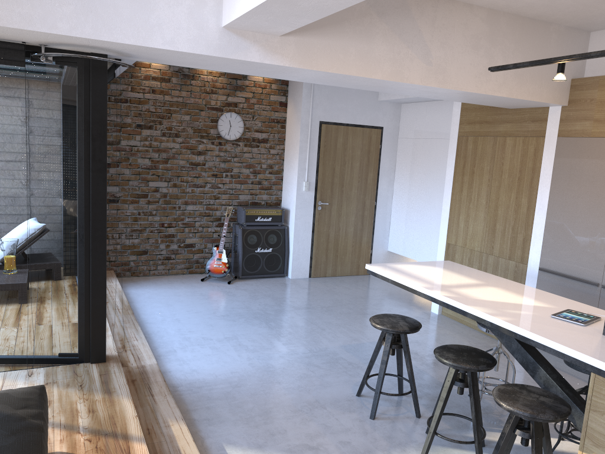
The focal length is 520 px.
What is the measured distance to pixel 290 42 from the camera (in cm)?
328

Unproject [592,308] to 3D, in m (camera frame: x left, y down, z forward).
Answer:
(-1.75, 0.45, 3.17)

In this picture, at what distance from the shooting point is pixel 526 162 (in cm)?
482

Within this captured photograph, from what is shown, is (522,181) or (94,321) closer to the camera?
(94,321)

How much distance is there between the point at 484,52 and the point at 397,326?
216cm

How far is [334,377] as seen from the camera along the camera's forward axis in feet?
13.5

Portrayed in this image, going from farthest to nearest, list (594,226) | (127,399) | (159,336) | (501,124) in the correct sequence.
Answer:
1. (501,124)
2. (159,336)
3. (594,226)
4. (127,399)

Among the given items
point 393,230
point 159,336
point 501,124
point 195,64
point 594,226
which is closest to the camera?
point 195,64

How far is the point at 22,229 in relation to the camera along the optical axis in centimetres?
342

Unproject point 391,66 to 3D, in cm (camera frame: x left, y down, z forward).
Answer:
(-61, -117, 362)

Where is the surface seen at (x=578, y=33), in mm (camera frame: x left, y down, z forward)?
(-2278, -1661, 4331)

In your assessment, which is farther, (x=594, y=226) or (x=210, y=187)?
(x=210, y=187)

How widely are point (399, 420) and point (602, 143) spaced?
2.70 meters

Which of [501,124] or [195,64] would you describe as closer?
[195,64]

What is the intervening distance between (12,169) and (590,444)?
3.58 meters

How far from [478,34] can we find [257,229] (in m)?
3.88

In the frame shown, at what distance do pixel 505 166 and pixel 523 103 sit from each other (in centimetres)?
72

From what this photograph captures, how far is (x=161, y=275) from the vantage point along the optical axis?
22.4ft

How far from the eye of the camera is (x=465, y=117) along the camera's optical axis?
5505 millimetres

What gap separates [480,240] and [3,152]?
4.26 meters

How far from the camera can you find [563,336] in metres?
2.63

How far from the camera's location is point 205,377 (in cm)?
396

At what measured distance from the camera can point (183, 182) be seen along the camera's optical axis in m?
6.73
